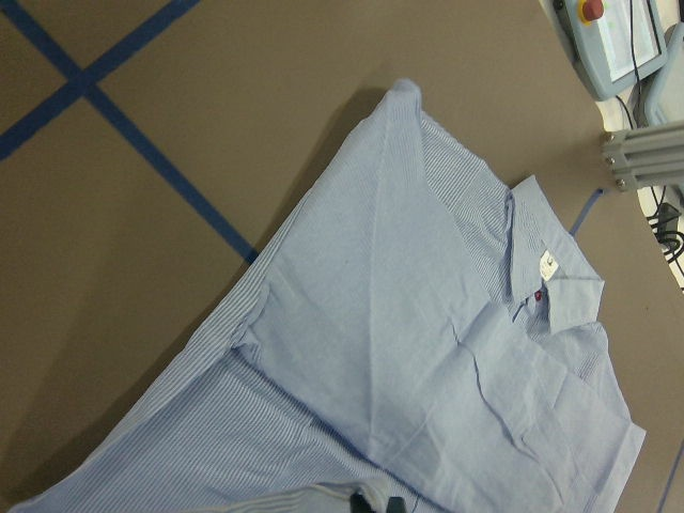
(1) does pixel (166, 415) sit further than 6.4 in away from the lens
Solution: Yes
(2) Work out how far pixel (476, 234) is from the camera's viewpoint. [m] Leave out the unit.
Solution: 0.45
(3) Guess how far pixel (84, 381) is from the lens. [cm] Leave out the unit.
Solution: 28
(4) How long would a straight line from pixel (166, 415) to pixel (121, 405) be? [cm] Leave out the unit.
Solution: 3
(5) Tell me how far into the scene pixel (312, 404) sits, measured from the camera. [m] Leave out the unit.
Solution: 0.35
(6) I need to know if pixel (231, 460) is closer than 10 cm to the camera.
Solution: No
